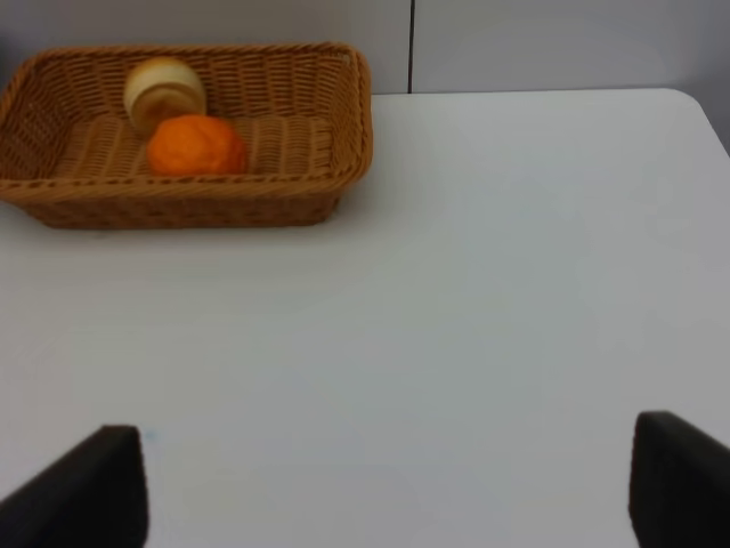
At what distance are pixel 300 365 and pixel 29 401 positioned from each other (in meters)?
0.17

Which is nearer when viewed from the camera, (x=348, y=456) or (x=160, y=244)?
(x=348, y=456)

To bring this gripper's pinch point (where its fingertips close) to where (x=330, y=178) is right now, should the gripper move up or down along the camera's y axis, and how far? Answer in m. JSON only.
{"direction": "up", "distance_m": 0.101}

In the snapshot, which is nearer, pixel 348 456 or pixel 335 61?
pixel 348 456

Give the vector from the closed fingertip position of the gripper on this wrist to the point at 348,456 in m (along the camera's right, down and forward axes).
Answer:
(-0.013, 0.075, 0.292)

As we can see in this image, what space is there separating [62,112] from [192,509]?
1.289ft

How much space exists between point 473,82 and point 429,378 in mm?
335

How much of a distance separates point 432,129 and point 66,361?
36.6 centimetres

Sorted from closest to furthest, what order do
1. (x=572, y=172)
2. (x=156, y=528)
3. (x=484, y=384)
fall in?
1. (x=156, y=528)
2. (x=484, y=384)
3. (x=572, y=172)

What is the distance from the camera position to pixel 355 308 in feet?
1.60

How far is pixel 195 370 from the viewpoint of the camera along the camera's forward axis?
45.5cm

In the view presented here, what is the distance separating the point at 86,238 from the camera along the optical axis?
21.37 inches

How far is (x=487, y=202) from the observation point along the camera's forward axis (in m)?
0.56

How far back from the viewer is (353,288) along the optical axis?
1.647 feet

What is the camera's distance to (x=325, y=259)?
0.52 meters

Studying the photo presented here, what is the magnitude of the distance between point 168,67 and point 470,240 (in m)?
0.28

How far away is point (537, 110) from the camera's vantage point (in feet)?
2.13

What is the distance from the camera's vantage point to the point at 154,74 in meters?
0.56

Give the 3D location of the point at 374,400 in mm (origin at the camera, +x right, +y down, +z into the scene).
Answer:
(8, 77, 437)

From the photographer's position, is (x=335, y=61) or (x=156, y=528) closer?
(x=156, y=528)

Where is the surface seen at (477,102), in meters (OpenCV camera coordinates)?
(0.110, -0.169, 0.660)

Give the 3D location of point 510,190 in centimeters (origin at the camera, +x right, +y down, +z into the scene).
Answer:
(12.3, -7.4, 57.3)

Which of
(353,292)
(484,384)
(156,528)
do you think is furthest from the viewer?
(353,292)

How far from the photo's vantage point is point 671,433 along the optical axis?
0.11 metres

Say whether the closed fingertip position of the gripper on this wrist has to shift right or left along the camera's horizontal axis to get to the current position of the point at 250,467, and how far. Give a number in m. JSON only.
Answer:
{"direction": "left", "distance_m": 0.071}

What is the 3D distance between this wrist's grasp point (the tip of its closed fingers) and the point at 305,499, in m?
0.29

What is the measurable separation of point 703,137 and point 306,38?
1.195 feet
